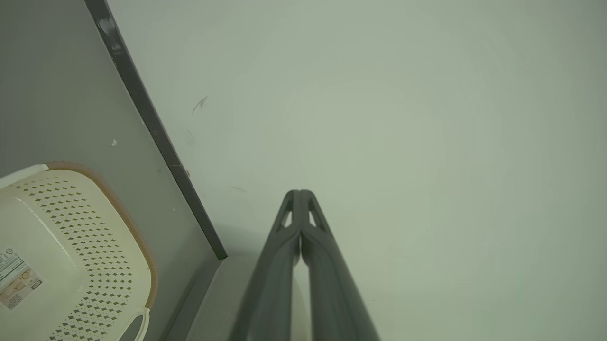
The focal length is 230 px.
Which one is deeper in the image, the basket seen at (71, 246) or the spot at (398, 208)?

the spot at (398, 208)

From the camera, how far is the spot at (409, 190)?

595mm

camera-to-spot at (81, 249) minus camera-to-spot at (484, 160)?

-124mm

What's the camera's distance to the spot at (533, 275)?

702mm

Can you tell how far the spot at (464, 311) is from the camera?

866mm

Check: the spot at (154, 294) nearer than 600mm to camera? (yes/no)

yes

